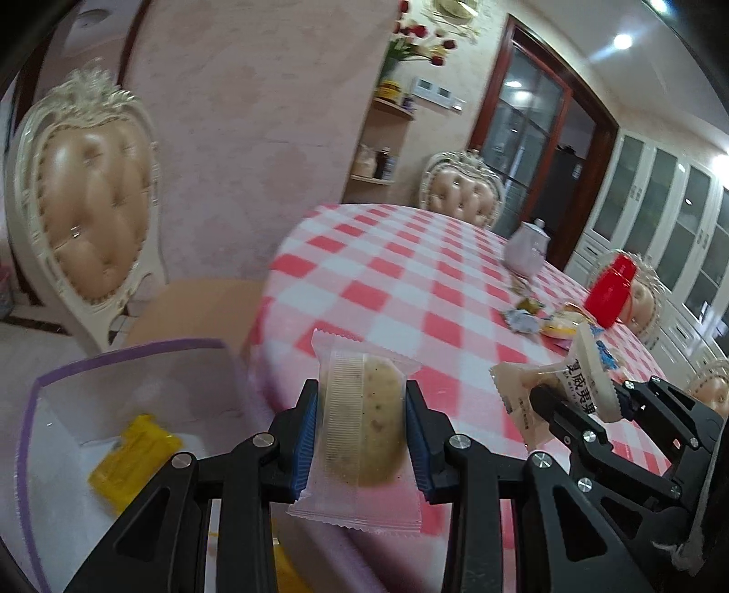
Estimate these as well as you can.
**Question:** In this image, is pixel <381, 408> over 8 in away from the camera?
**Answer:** No.

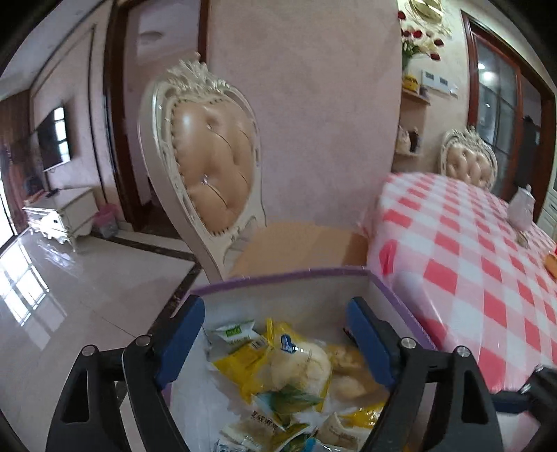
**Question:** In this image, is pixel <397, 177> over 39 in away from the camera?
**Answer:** No.

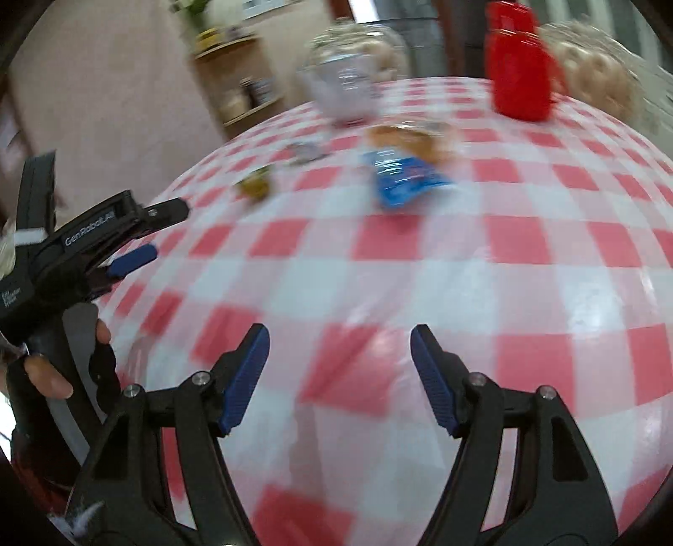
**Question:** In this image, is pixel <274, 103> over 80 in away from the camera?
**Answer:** No.

